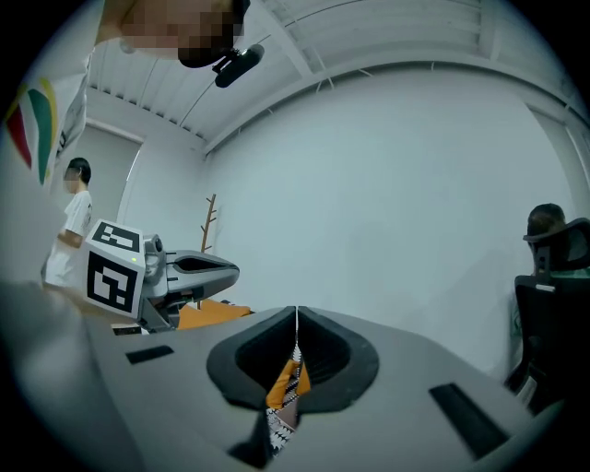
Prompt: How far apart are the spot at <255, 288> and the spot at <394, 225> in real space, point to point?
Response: Between the spot at <255, 288> and the spot at <394, 225>, the distance is 98.1 centimetres.

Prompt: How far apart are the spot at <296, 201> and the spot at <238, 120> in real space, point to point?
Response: Between the spot at <296, 201> and the spot at <238, 120>, the distance is 138.4 centimetres.

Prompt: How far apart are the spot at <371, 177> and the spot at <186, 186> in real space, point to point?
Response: Between the spot at <371, 177> and the spot at <186, 186>, the distance is 216.8 centimetres.

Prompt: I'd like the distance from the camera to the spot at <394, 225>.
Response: The spot at <394, 225> lies at roughly 60.1 centimetres from the camera.

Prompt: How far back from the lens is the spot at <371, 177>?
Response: Relative to the camera, the spot at <371, 177> sits at a depth of 68.3 centimetres.

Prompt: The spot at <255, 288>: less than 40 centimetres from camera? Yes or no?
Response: no

